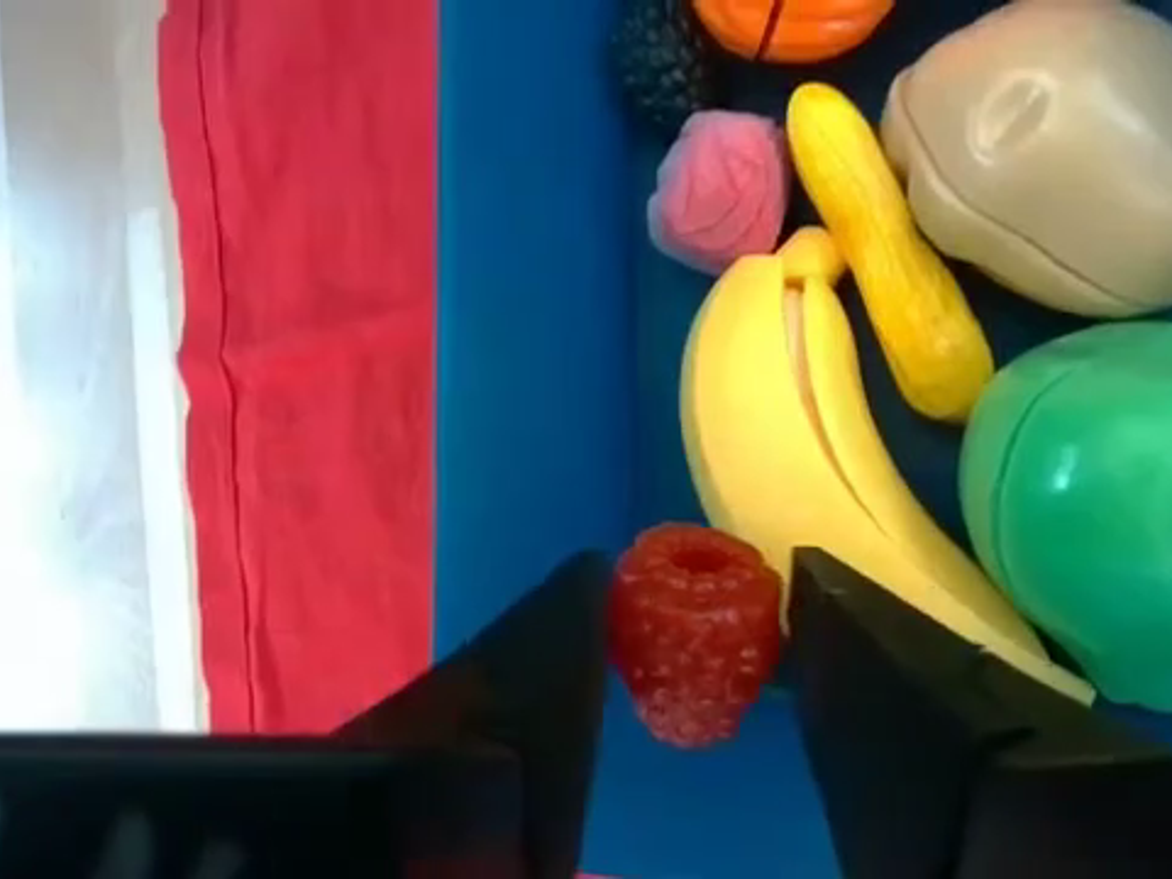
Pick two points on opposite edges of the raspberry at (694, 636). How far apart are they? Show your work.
Physical size ≈ 2.7 cm
Edge pixels: (694, 523), (694, 748)
Size in the image = 748 − 523 = 225 px
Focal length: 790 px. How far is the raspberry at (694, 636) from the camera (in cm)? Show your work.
Depth = focal length × physical size / size in the image = 790 × 2.7 / 225 = 9.5 cm
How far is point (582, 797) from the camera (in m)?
0.084
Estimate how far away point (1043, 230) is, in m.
0.117
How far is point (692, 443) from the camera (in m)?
0.132
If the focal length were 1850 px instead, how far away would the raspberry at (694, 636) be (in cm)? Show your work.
Depth = focal length × physical size / size in the image = 1850 × 2.7 / 225 = 22.2 cm
